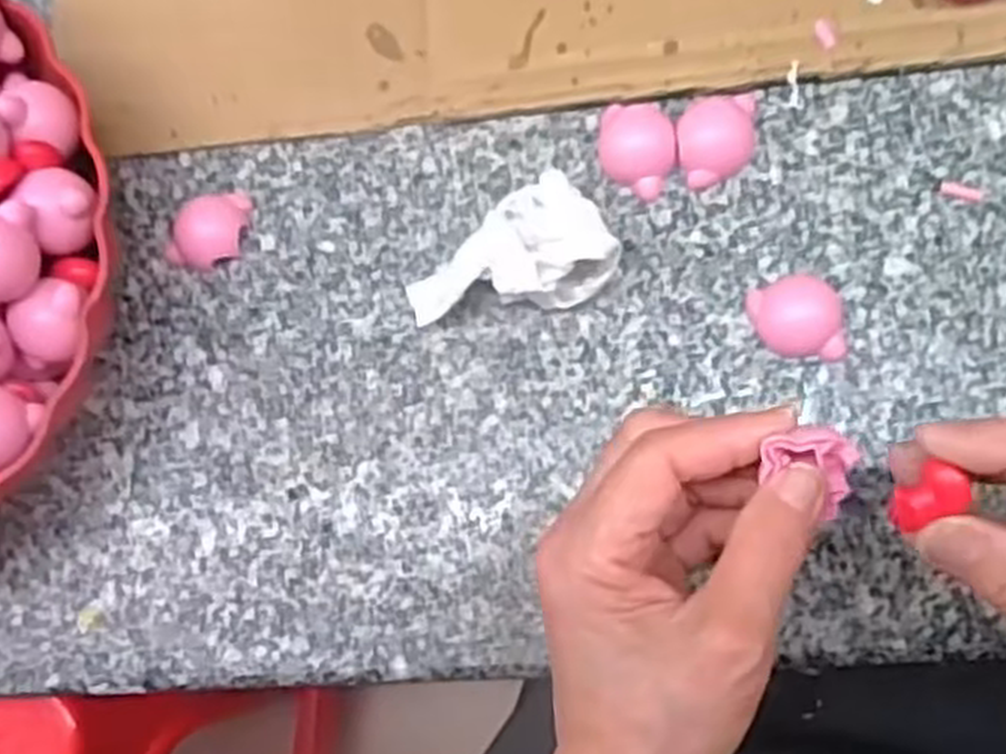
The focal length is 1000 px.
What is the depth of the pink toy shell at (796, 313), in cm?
35.1
